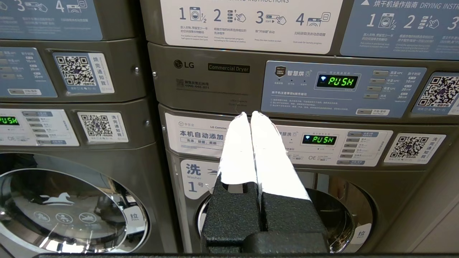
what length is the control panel 11.1 inches
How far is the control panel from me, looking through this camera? 16.7 inches
